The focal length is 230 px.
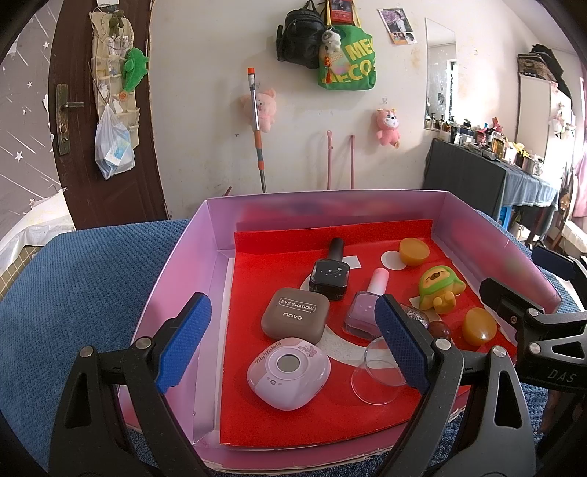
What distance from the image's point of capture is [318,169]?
1317 mm

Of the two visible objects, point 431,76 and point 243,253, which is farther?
point 431,76

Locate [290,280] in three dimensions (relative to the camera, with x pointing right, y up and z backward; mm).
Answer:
(-1, -45, -219)

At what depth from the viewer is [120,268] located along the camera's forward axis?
0.227 meters

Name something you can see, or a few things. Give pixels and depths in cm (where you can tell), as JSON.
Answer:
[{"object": "clear cup", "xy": [378, 371]}, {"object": "brown eye shadow case", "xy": [295, 317], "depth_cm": 16.1}, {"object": "pink box", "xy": [183, 257], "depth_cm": 16.3}, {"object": "dark door", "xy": [84, 147]}, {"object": "pink round-cornered case", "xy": [288, 372], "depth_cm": 11.5}, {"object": "black polish bottle", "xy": [330, 277], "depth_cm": 19.5}]

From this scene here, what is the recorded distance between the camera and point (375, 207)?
9.85 inches

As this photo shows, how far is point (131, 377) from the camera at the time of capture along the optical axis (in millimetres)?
47

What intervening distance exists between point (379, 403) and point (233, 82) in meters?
1.343

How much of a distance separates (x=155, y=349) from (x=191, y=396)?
8.5cm

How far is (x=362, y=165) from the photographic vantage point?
1.325m

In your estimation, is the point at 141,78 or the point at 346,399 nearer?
the point at 346,399

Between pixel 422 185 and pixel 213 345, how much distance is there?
169.6cm

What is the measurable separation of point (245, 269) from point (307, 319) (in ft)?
0.322

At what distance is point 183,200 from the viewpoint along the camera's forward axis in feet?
4.402

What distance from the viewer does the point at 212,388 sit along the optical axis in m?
0.124

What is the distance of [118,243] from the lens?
27.5 centimetres

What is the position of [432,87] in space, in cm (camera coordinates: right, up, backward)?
(95.1, 99.0, -106.7)
